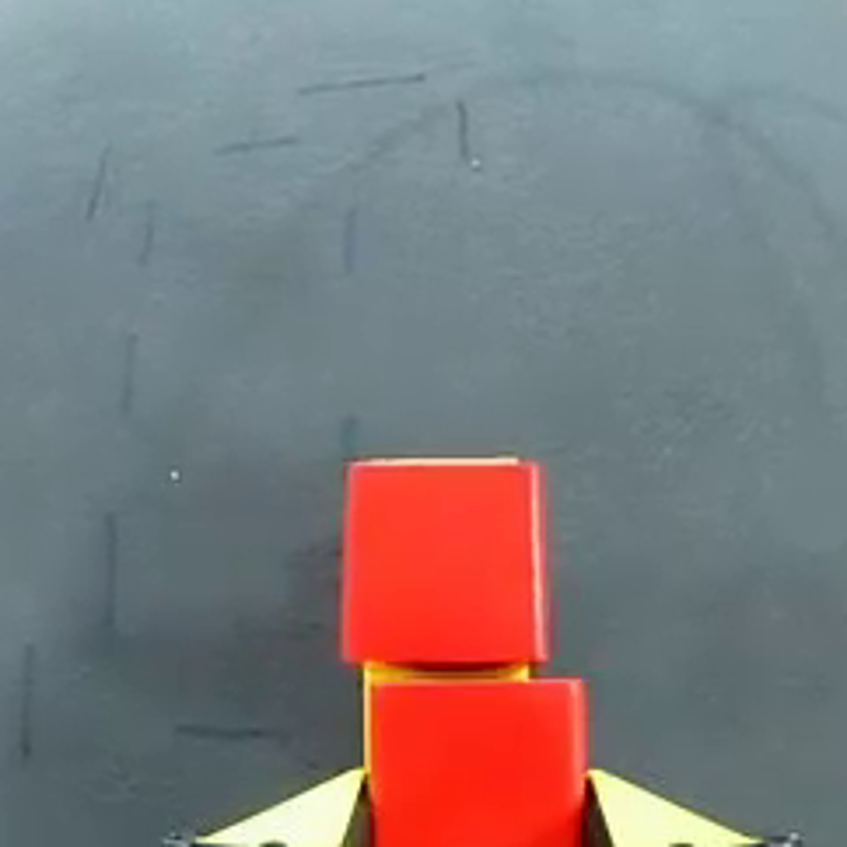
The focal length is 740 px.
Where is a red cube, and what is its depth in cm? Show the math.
Pixel: (446, 589)
Endpoints: (446, 463), (446, 666)
Size in the image = 666 − 463 = 203 px
Actual size ≈ 3.0 cm
Distance from the camera = focal length × actual size ÷ size in the image = 740 × 3.0 ÷ 203 = 10.9 cm
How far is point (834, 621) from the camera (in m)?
0.226
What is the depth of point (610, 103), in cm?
28.9
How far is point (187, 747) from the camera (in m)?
0.211
